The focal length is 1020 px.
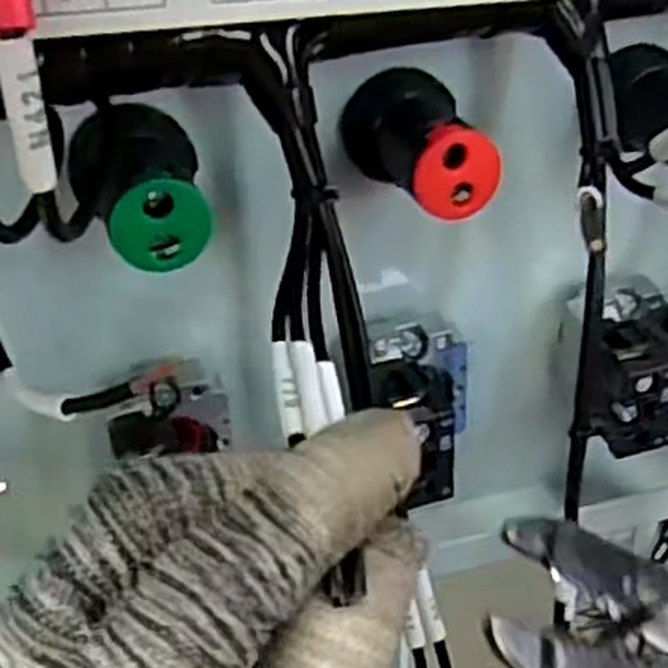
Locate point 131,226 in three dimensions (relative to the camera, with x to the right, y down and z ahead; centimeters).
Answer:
(-4.0, -2.1, 20.4)

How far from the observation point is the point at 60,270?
0.241 m

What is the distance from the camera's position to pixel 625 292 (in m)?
0.285

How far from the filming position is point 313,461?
0.169 metres

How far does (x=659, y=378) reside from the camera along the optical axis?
10.48 inches

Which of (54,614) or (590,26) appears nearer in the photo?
(54,614)

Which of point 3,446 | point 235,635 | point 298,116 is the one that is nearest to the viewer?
point 235,635

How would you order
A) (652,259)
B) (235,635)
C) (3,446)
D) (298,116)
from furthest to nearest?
(652,259)
(3,446)
(298,116)
(235,635)

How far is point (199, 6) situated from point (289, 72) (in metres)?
0.058

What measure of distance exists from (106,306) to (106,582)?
0.095 metres

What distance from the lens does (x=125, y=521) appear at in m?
0.172

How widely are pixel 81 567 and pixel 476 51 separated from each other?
0.509 ft

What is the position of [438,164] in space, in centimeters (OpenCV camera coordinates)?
(2.3, -3.7, 22.0)

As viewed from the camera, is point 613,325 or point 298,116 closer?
point 298,116

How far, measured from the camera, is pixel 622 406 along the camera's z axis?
0.270 metres

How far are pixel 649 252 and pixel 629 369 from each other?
4.8cm

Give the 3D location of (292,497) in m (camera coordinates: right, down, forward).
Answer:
(-0.007, 0.027, 0.165)

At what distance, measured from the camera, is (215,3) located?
0.487 ft

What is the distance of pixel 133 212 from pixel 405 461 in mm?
75

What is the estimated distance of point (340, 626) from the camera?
0.178 m

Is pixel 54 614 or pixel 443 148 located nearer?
pixel 54 614

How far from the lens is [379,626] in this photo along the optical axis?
0.180m
